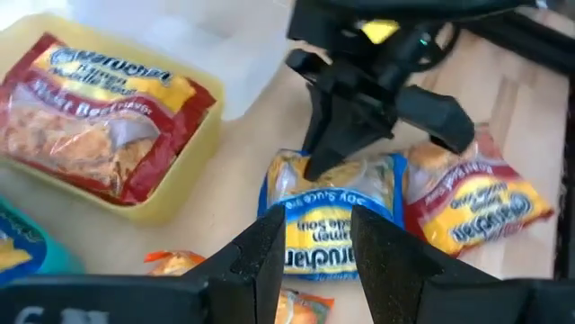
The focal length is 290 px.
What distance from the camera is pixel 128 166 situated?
196 millimetres

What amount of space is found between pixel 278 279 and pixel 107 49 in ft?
0.878

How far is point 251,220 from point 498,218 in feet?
0.746

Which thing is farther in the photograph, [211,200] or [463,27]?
[463,27]

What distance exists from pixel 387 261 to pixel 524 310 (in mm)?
39

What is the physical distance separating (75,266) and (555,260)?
1.465ft

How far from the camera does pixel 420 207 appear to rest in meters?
0.269

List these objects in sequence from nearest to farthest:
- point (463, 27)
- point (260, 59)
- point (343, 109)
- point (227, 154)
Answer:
1. point (343, 109)
2. point (227, 154)
3. point (260, 59)
4. point (463, 27)

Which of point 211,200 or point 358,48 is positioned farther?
point 211,200

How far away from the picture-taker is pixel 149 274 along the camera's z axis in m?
0.229

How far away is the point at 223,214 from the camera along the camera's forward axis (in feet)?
0.879

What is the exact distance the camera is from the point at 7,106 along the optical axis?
0.204 m

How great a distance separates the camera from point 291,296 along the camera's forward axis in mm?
220

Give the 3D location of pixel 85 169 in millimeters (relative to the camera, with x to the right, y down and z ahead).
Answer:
(-136, 3, 192)

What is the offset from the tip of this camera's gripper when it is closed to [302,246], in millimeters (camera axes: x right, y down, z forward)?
(0, 45, 122)

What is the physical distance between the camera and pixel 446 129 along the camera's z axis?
6.98 inches

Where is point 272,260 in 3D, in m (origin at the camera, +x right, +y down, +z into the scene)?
(-0.005, 0.025, 0.076)

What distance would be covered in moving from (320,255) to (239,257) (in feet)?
0.577

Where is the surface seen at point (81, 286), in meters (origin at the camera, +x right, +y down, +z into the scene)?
(-0.026, 0.015, 0.035)

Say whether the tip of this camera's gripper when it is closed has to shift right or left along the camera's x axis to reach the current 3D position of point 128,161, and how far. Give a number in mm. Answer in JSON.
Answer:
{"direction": "left", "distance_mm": 120}

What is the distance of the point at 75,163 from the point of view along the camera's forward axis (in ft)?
0.632

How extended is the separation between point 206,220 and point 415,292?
0.228 m

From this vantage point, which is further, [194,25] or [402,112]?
[194,25]

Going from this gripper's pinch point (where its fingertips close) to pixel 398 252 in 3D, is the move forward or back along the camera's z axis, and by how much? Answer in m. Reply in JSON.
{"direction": "back", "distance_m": 0.040}

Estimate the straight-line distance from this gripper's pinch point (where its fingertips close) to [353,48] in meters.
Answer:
0.136

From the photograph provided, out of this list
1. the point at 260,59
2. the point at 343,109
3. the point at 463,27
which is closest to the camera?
the point at 343,109

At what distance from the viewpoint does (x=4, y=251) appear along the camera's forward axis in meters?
0.166
